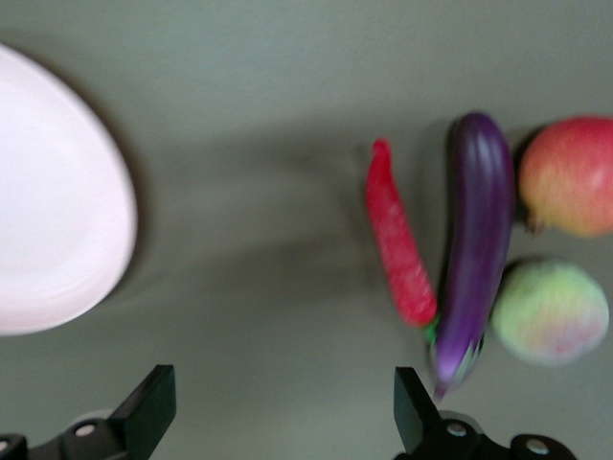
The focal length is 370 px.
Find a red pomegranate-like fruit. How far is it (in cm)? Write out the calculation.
Location: (565, 174)
Edges: (565, 120), (565, 231)
Size in the image = 231 - 120 = 111 px
Physical size ~ 7.6 cm
Distance from the camera = focal length * physical size / size in the image = 370 * 7.6 / 111 = 25.3 cm
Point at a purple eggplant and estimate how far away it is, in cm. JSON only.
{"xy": [484, 177], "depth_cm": 24.7}
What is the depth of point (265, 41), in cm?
23.8
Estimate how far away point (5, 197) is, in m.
0.25
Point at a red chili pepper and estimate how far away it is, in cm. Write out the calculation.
Location: (405, 270)
Edges: (376, 239), (410, 229)
Size in the image = sqrt((410 - 376)**2 + (239 - 229)**2) = 35 px
Physical size ~ 2.7 cm
Distance from the camera = focal length * physical size / size in the image = 370 * 2.7 / 35 = 28.5 cm
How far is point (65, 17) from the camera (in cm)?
22.4
